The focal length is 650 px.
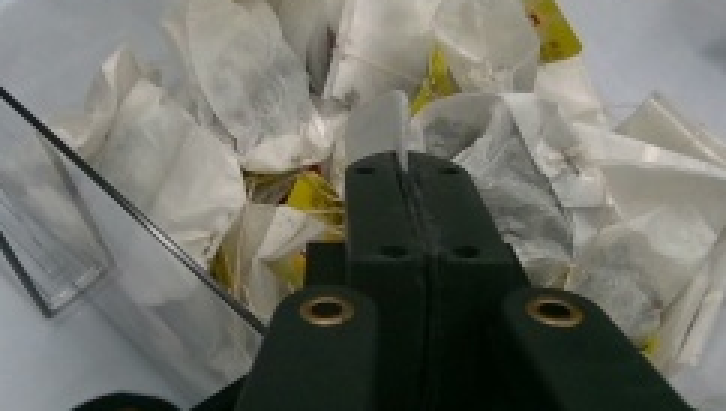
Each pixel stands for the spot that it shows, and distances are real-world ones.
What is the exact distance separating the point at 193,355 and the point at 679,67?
0.505 ft

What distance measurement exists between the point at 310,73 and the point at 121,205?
92mm

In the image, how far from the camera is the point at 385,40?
17.3cm

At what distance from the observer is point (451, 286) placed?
0.264 ft

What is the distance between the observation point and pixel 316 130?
16.6cm

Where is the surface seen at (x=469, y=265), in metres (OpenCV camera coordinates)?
(0.013, 0.007, 0.081)

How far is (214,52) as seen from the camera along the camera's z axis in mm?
164

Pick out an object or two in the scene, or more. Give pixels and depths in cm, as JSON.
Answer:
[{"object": "tea bags", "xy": [376, 22], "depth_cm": 17.1}]

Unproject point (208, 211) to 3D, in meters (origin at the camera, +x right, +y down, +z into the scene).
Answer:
(-0.033, 0.001, 0.139)

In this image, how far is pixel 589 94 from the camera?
0.192 m

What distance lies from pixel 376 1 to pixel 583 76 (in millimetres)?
67

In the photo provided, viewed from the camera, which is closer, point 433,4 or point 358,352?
point 358,352

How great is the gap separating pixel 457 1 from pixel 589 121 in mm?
49

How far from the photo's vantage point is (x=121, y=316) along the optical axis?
0.174 meters

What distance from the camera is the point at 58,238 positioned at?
0.166 meters

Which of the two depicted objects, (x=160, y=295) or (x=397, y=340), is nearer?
(x=397, y=340)

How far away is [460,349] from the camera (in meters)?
0.082

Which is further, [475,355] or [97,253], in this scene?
[97,253]
